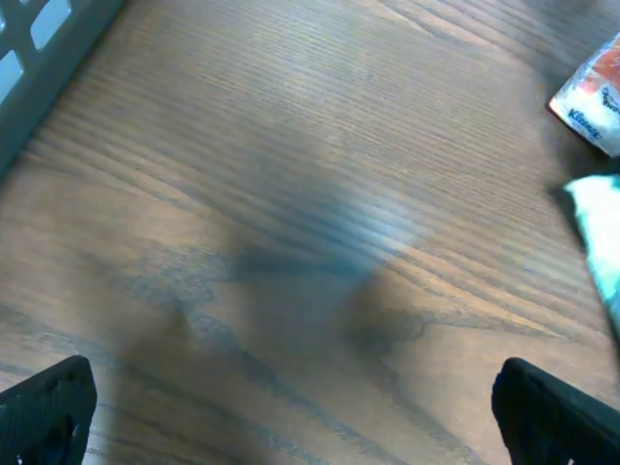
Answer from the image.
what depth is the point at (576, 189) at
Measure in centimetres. 24.9
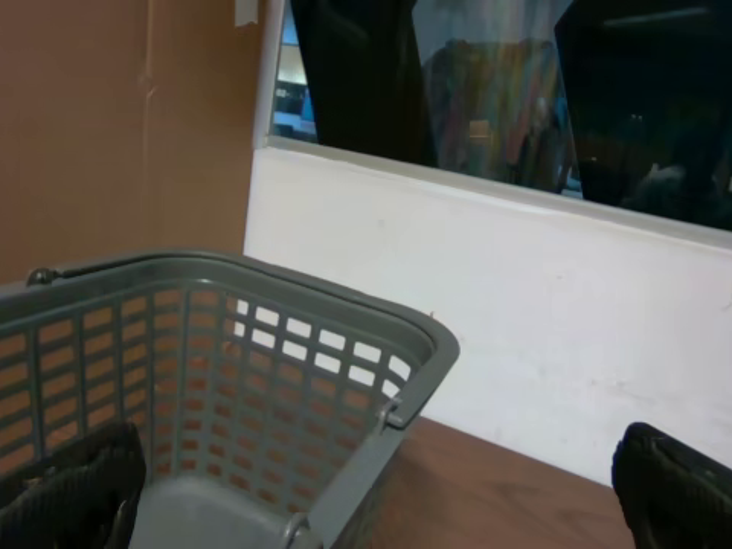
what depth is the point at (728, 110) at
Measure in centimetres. 58.5
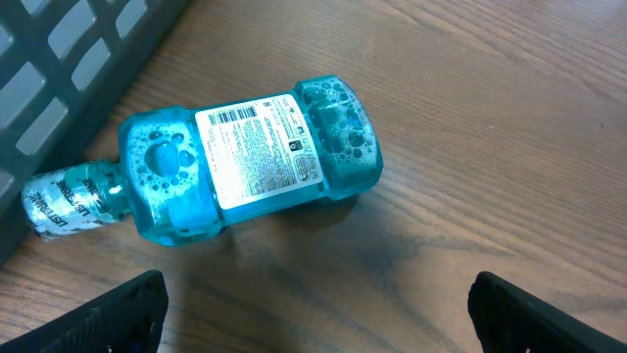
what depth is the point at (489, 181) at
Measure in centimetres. 23.0
